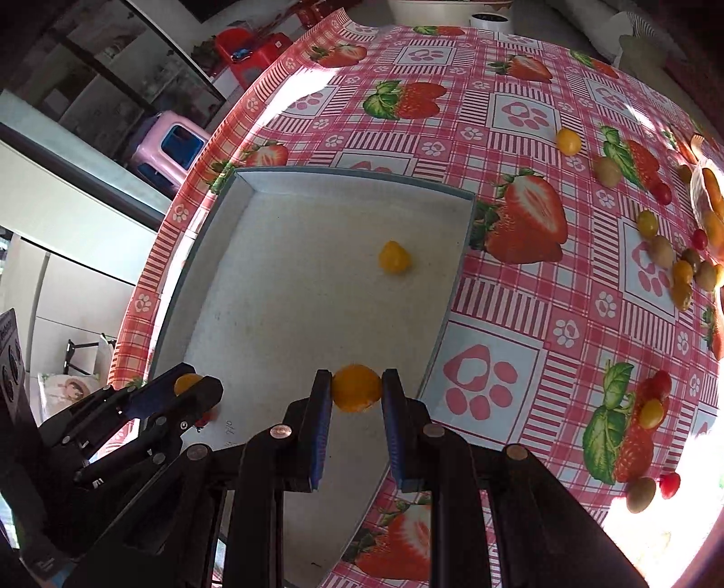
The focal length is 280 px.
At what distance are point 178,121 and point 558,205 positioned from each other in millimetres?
1500

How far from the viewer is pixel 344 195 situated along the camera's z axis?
0.201m

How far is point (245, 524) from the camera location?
0.043 m

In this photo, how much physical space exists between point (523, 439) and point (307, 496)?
0.147 metres

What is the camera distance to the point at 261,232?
0.742ft

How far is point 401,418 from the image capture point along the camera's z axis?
0.084 m

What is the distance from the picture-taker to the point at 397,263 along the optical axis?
0.167 metres

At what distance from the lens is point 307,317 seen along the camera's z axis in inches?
7.52

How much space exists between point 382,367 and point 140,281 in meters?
0.223

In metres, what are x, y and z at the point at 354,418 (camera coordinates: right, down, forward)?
(0.000, 0.068, 0.164)

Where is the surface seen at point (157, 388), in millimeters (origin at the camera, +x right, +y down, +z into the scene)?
(-126, 51, 140)

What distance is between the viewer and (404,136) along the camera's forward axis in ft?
0.689

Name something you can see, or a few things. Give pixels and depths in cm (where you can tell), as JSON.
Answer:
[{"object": "orange tomato", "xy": [356, 388], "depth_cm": 11.1}, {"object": "strawberry-print tablecloth", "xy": [512, 118], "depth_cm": 18.1}, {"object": "small fruits", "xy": [648, 222]}]

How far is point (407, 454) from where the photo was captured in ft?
0.232

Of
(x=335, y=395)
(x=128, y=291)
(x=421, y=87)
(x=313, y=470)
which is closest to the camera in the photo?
(x=313, y=470)

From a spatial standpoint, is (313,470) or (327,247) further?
(327,247)

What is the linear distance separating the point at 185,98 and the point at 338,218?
6.255ft

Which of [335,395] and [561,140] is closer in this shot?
[335,395]
